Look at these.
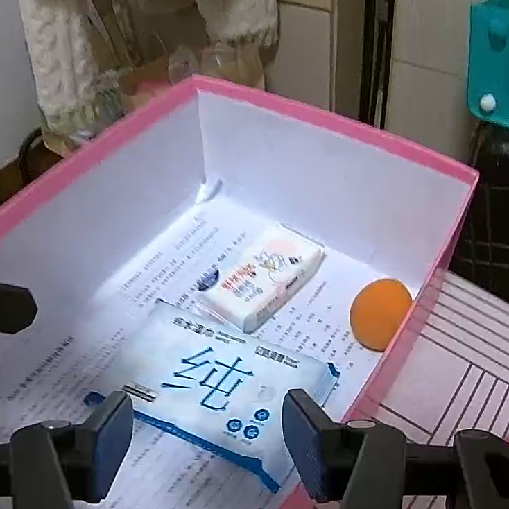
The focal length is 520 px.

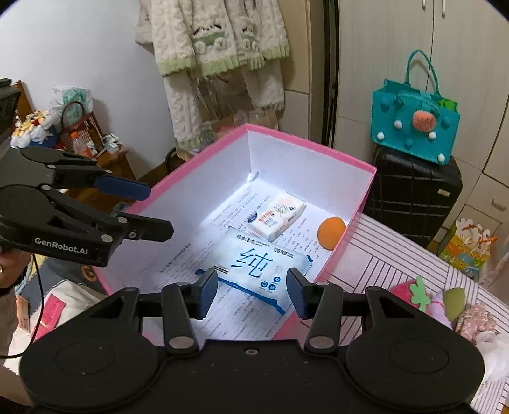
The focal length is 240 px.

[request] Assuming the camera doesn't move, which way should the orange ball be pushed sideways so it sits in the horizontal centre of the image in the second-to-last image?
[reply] left
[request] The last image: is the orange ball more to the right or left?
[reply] right
